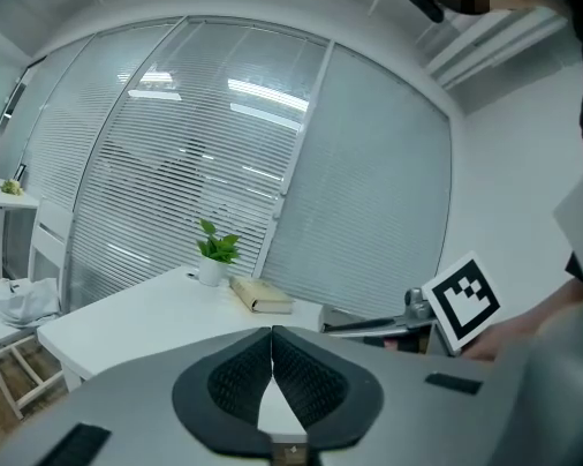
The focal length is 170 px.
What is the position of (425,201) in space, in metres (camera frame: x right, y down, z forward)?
(0.836, -0.207, 0.958)

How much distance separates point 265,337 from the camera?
0.091m

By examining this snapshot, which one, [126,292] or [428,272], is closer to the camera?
[126,292]

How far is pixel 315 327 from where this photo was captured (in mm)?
494

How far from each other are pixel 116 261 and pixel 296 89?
4.133 ft

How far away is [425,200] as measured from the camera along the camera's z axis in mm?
958

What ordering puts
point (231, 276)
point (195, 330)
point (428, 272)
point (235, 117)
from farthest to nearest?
point (428, 272) → point (235, 117) → point (231, 276) → point (195, 330)

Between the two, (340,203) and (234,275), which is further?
(340,203)

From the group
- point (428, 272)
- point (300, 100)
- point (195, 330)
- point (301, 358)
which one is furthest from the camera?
point (428, 272)

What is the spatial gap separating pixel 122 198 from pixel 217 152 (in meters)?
0.511

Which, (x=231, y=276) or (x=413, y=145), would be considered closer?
(x=231, y=276)

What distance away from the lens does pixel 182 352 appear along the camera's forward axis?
0.203 feet

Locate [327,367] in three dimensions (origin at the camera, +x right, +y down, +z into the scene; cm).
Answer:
(1.7, 5.6, 6.1)

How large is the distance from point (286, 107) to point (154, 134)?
65.9 cm

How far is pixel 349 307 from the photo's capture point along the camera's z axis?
822 millimetres

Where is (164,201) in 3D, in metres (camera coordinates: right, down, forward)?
(-0.558, -0.151, 0.650)

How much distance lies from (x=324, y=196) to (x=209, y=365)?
80.6 centimetres

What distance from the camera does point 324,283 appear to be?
0.795m

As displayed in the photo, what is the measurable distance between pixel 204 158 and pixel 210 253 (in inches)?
17.54

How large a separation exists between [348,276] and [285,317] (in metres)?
0.442

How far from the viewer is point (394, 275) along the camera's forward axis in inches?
34.90

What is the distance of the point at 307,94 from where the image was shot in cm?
80.6

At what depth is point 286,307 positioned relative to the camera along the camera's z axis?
0.532 metres
